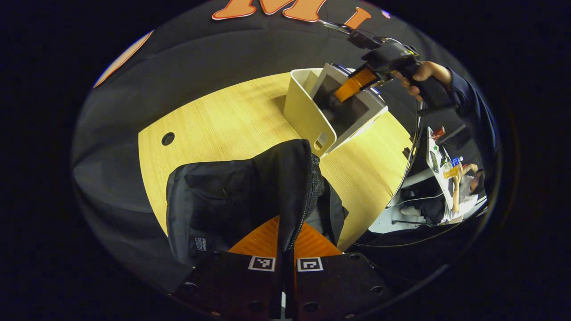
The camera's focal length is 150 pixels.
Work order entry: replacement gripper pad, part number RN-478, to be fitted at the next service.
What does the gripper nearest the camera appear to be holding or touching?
A black fabric bag
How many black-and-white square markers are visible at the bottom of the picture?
There are two square markers.
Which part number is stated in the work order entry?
RN-478
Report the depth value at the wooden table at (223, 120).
approximately 0.426 m
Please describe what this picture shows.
A wide-angle view shows a gripper at a black fabric item on a light wooden table, with a pale holder behind it and a person's hand holding another device with an orange tip.
